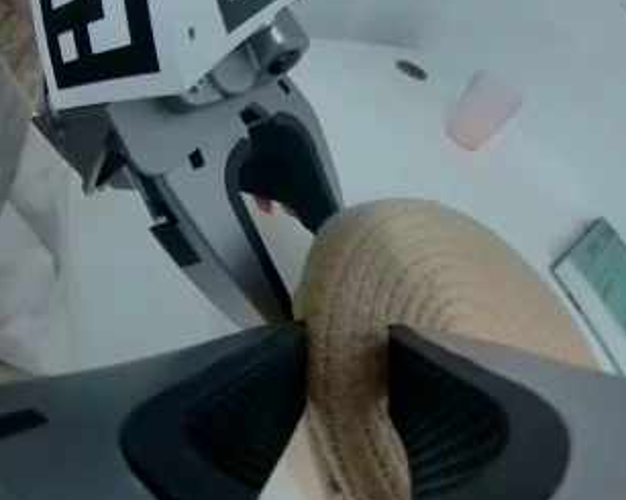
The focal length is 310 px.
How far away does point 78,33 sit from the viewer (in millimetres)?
60

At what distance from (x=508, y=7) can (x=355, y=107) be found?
34.6 cm

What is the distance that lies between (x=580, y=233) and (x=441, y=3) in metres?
0.51

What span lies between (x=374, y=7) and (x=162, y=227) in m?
0.82

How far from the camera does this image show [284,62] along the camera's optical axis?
0.11m

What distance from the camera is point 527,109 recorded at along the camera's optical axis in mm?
403

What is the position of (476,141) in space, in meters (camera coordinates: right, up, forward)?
(0.229, 0.144, 0.374)

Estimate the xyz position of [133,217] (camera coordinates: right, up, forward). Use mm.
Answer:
(-144, 21, 233)

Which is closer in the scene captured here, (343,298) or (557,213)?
(343,298)

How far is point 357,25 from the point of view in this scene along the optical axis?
27.38 inches

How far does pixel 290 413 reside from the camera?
11.0cm

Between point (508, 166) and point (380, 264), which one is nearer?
point (380, 264)

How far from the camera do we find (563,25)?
29.1 cm

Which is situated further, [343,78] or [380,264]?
[343,78]

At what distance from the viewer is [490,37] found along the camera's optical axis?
1.331 feet

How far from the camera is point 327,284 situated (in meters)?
0.12

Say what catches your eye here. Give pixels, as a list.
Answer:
- lid [427,274]

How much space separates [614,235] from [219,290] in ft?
1.67
